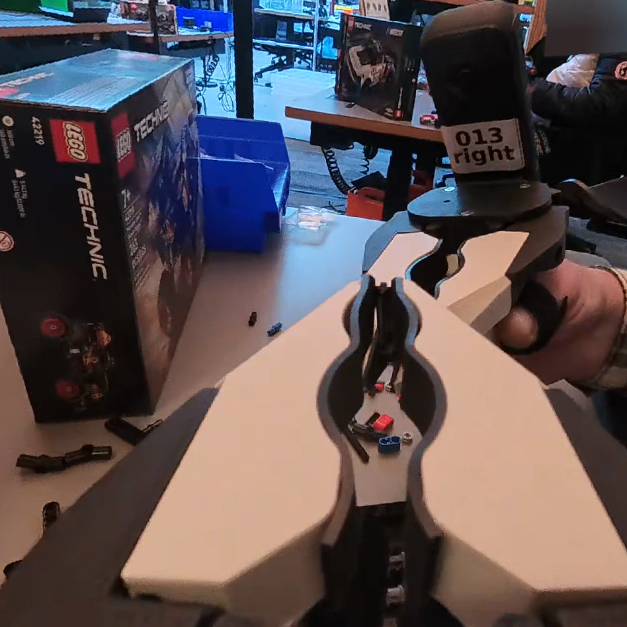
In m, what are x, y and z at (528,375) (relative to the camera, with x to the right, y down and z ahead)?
(0.040, 0.012, 0.093)

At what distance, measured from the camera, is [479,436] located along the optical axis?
0.265ft

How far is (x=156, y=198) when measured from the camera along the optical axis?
373mm

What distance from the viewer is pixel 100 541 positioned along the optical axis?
0.071 meters

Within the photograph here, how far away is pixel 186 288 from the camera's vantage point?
0.474 meters

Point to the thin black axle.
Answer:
(379, 342)

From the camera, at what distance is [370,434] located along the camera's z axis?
0.349 metres

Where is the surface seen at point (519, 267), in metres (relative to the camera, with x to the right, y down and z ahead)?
(0.081, -0.018, 0.200)

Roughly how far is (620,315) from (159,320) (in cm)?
29.9

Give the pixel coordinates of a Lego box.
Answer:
[78, 229]

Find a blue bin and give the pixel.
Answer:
(239,180)

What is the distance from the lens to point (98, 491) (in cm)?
7.9

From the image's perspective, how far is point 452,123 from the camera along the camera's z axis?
0.266m

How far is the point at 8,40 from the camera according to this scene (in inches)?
88.71
